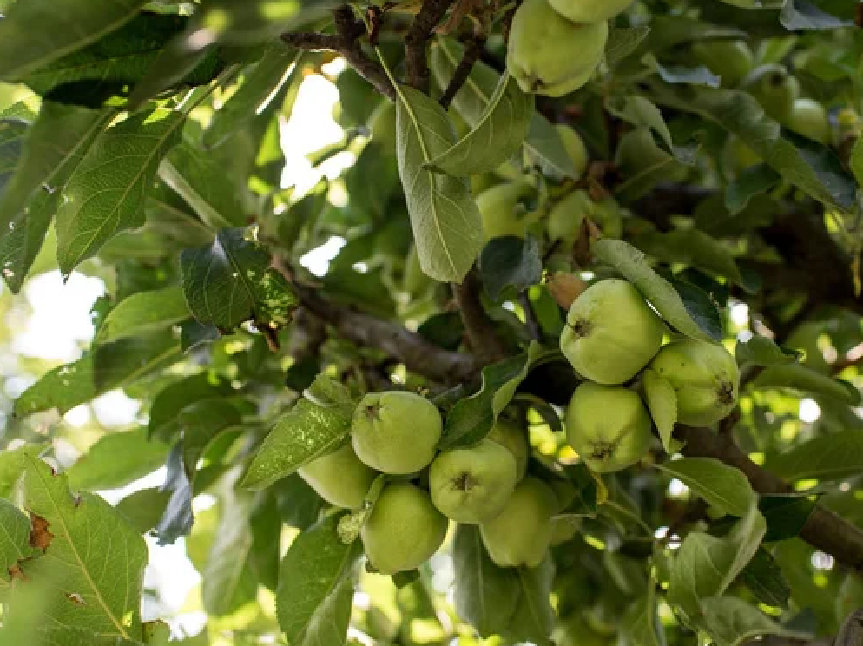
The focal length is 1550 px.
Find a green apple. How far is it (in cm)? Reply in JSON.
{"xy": [610, 332], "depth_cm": 73.6}
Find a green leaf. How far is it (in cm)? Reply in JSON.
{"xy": [434, 191], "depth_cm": 74.7}
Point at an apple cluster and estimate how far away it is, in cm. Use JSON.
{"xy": [448, 481], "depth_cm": 75.5}
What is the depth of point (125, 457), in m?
0.982
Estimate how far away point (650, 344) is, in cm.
74.5
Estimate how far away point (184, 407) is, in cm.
93.4
